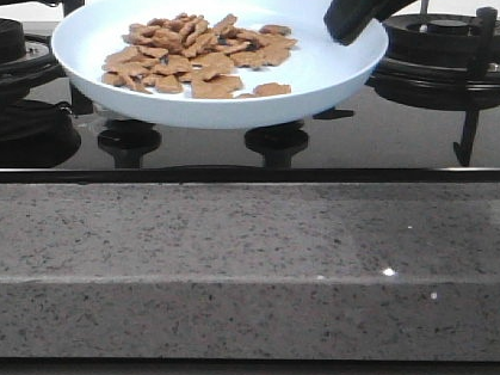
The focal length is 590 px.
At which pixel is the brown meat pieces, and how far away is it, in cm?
(197, 55), 32.8 cm
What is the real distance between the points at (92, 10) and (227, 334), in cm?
22.6
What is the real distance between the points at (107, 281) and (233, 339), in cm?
5.8
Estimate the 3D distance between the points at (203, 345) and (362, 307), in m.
0.067
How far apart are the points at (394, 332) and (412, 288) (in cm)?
2.2
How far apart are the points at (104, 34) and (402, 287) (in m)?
0.239
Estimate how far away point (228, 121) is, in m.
0.262
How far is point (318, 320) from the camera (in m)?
0.239
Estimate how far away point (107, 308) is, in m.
0.239
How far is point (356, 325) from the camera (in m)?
0.240
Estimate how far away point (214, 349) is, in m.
0.246
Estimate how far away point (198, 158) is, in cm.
86.6
